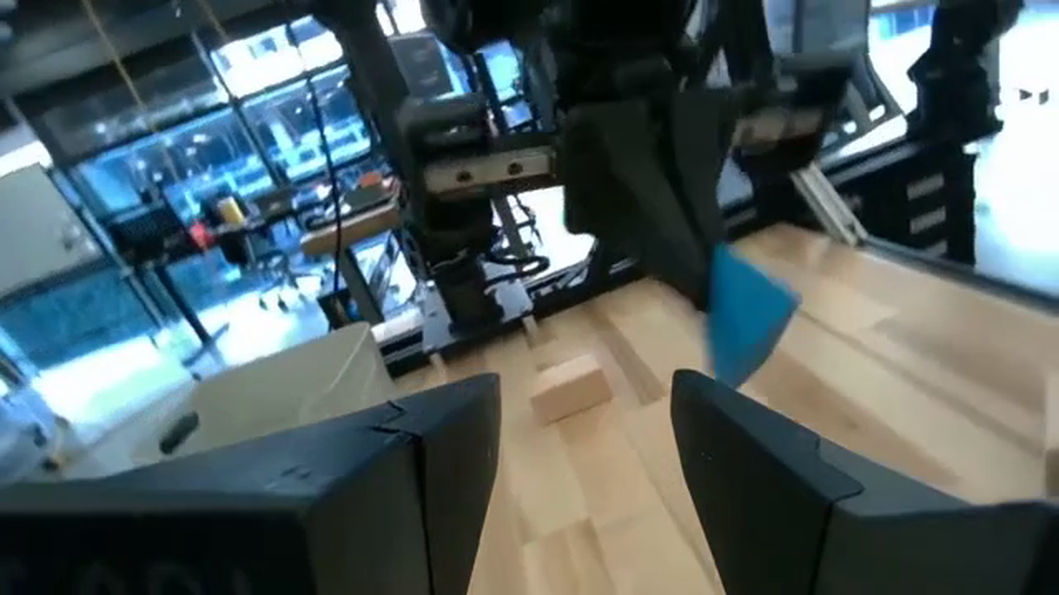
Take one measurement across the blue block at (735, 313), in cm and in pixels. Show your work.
Physical size ≈ 3.1 cm
Edges: (709, 357), (760, 272)
Size in pixels = √((760 − 709)² + (357 − 272)²) = 99 px
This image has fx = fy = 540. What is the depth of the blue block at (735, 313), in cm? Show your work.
Depth = focal length × physical size / size in pixels = 540 × 3.1 / 99 = 16.9 cm
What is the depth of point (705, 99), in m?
0.20
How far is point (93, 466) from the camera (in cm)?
264.1
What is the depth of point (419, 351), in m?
0.58
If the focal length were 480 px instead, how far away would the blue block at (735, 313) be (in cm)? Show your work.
Depth = focal length × physical size / size in pixels = 480 × 3.1 / 99 = 15.0 cm
